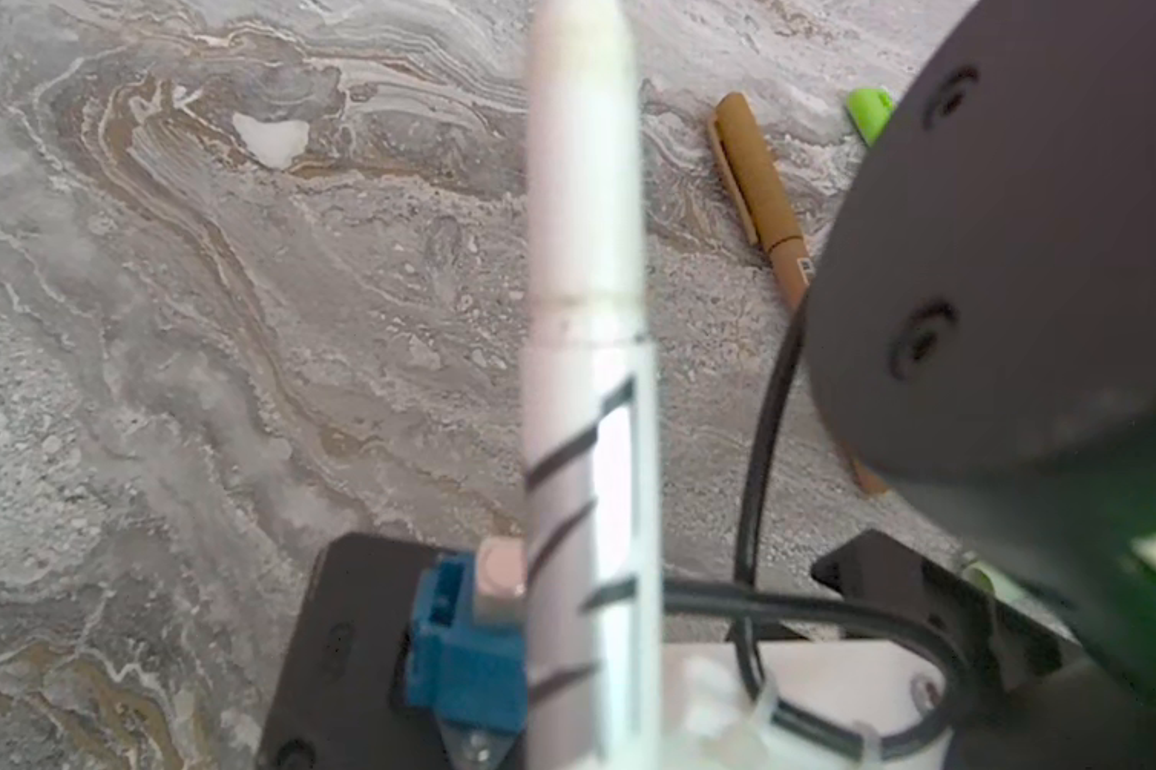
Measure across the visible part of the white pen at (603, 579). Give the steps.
True size ≈ 1.0 cm
Opposite edges: (523, 579), (663, 579)
Size in pixels = 663 - 523 = 140 px
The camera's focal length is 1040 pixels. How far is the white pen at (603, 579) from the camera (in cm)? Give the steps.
Depth = focal length · true size / size in pixels = 1040 · 1.0 / 140 = 7.4 cm
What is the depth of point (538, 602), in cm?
7.4
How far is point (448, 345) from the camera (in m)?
0.285
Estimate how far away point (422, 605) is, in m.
0.131
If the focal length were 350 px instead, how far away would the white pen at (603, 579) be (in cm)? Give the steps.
Depth = focal length · true size / size in pixels = 350 · 1.0 / 140 = 2.5 cm
